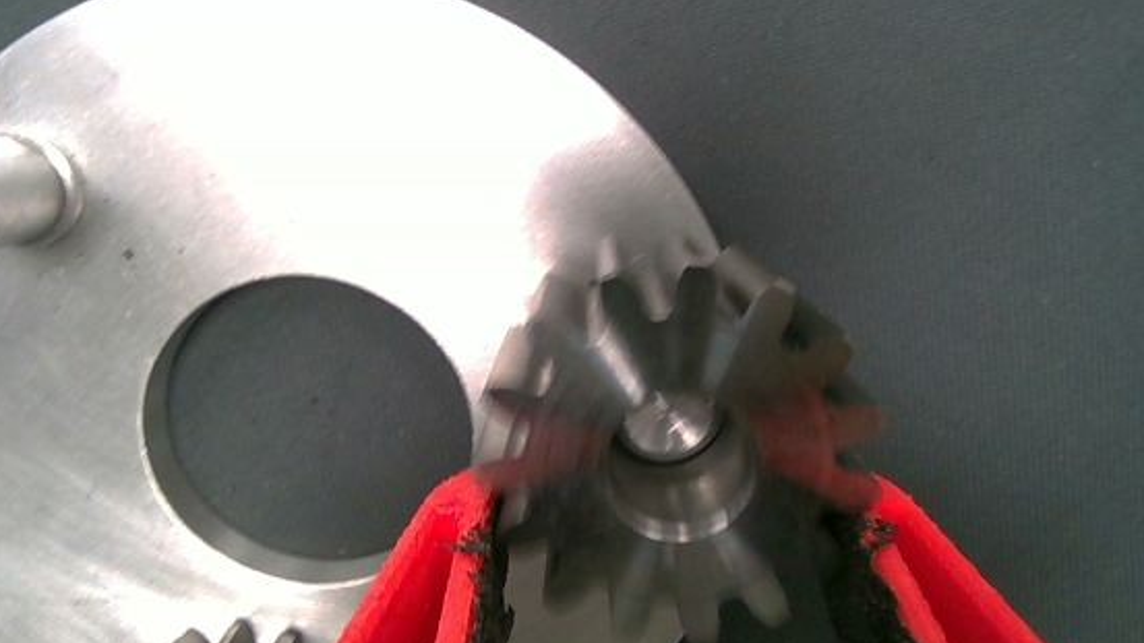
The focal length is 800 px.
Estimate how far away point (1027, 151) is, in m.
0.12
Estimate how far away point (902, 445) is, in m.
0.13
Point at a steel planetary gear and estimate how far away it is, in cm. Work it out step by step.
Position in the image: (669, 391)
Opposite edges: (564, 600), (783, 279)
Size in pixels = √((783 − 564)² + (600 − 279)²) = 389 px
Physical size ≈ 4.2 cm
Depth = focal length × physical size / size in pixels = 800 × 4.2 / 389 = 8.6 cm
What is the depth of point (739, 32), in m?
0.12
